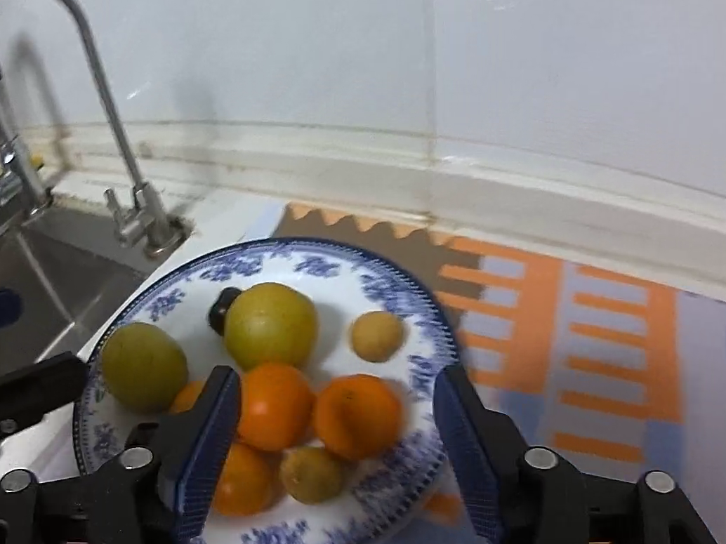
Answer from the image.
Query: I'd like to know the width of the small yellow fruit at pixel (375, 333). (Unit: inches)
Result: 1.1 inches
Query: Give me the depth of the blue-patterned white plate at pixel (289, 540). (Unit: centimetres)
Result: 15.2 centimetres
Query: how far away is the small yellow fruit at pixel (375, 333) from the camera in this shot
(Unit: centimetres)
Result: 22.1 centimetres
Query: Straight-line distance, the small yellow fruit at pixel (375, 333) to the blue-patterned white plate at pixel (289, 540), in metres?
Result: 0.111 metres
